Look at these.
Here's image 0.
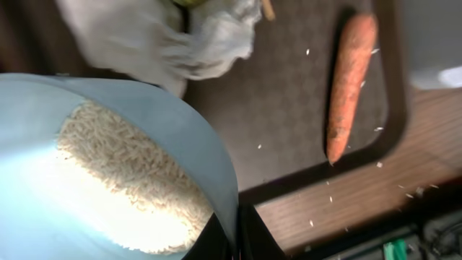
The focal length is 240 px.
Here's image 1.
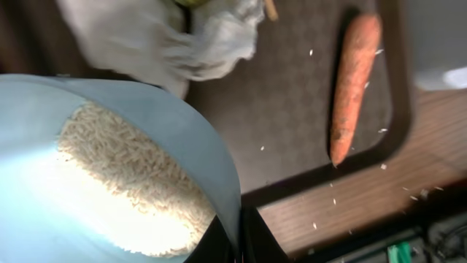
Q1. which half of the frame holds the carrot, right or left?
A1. right

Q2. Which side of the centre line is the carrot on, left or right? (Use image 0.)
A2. right

